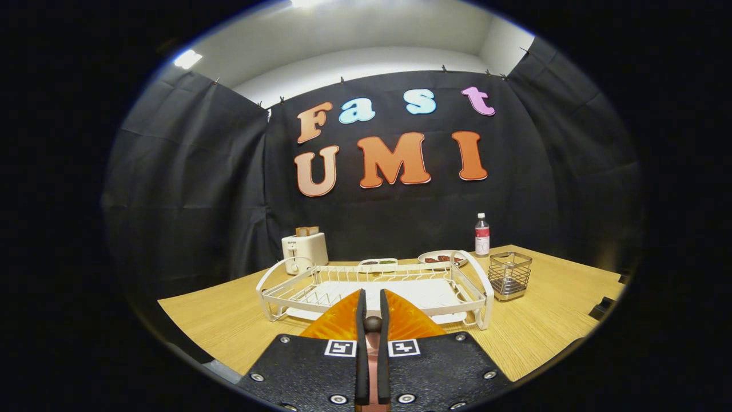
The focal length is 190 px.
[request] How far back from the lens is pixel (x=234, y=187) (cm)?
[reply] 81.8
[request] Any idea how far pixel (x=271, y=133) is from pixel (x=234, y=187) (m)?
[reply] 0.530
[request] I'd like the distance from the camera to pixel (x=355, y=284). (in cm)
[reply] 50.3
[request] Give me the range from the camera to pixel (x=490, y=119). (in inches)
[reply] 31.4
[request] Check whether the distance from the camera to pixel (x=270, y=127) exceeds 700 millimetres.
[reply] Yep.
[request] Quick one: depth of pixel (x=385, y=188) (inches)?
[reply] 35.8
